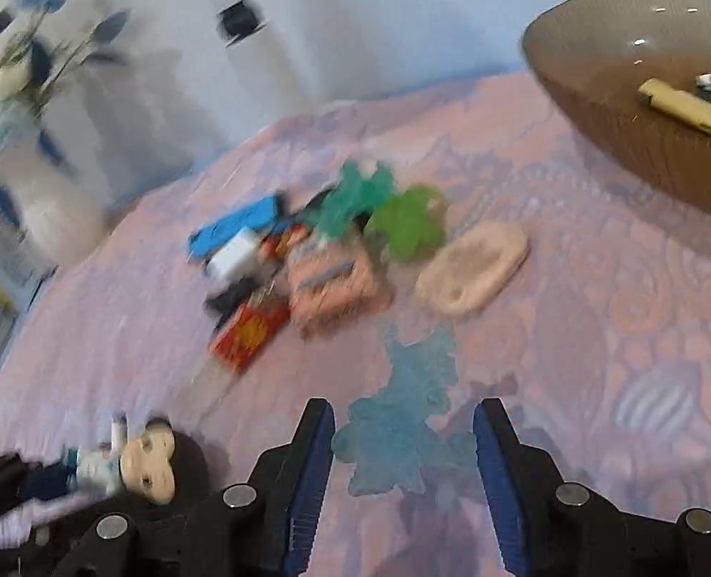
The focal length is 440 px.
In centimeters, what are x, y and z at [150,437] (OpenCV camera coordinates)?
(-8.9, 6.2, 16.6)

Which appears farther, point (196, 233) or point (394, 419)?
point (196, 233)

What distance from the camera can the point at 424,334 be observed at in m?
0.185

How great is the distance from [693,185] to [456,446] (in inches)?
5.02

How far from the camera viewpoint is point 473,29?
0.347 metres

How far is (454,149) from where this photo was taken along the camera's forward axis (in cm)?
27.0

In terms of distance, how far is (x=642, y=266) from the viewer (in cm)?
15.6

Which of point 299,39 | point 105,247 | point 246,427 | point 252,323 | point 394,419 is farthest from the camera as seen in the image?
point 105,247

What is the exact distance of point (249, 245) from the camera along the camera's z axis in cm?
24.7

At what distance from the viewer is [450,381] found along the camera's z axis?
164 millimetres

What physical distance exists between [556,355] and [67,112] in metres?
0.646

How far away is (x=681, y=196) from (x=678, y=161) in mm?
32

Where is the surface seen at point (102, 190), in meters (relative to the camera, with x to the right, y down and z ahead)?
(-0.392, -0.150, 0.586)

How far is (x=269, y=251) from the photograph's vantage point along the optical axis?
242mm

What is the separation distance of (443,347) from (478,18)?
32.5cm

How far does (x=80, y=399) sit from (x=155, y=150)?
1.203 ft

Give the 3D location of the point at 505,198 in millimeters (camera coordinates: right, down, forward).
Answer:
(79, -48, 220)

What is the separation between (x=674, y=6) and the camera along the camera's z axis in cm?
19.2

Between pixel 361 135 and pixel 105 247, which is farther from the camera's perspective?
pixel 105 247

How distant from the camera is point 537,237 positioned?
0.192 metres

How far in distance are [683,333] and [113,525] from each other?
181 mm

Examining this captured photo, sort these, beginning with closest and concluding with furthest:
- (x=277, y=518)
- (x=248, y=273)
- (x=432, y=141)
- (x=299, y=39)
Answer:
(x=277, y=518) < (x=248, y=273) < (x=432, y=141) < (x=299, y=39)

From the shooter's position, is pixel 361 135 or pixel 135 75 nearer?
pixel 361 135
